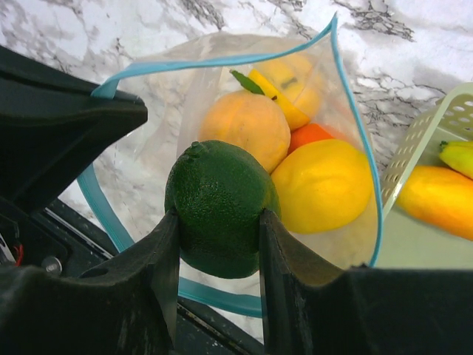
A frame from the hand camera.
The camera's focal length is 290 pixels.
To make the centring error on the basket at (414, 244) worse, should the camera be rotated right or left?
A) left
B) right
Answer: A
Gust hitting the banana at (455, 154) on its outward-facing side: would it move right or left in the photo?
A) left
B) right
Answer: A
